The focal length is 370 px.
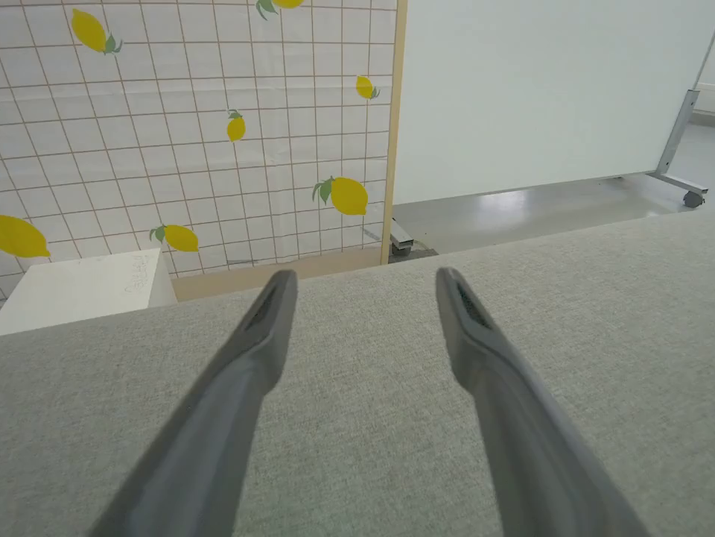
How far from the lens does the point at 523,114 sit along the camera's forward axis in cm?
101.9

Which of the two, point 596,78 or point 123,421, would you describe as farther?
point 596,78

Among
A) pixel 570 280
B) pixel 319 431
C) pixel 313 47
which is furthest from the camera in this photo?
pixel 313 47

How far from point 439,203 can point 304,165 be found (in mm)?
594

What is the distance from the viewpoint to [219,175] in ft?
2.120

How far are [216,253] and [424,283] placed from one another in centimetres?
58.0

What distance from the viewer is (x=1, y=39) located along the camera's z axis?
0.443 metres

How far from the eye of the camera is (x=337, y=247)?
32.09 inches

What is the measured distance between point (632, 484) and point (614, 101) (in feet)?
4.401

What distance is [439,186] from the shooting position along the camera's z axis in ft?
3.471

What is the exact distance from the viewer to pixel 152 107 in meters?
0.553

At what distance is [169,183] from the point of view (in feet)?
2.049

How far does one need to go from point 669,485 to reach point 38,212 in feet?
2.651

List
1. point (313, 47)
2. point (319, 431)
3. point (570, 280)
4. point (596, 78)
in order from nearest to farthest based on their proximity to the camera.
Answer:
point (319, 431) < point (570, 280) < point (313, 47) < point (596, 78)

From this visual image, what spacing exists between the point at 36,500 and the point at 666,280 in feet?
1.231

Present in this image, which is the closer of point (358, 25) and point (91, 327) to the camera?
point (91, 327)

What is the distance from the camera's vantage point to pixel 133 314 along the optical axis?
0.747ft

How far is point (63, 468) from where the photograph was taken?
0.137m

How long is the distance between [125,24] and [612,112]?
1321mm

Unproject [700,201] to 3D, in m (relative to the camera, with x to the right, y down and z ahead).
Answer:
(1.211, -0.235, 1.242)

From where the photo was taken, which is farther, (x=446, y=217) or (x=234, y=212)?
(x=446, y=217)

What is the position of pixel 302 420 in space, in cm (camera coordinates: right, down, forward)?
(-2.4, 6.5, 15.8)

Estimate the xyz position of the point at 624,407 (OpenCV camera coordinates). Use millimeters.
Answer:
(122, 63, 165)
